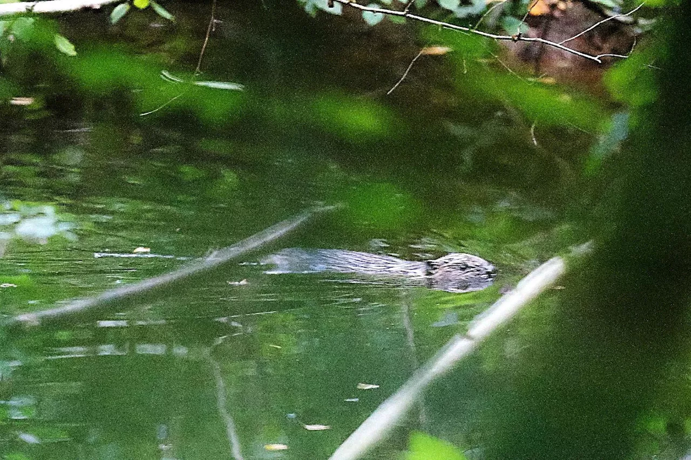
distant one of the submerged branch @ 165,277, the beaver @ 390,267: beaver
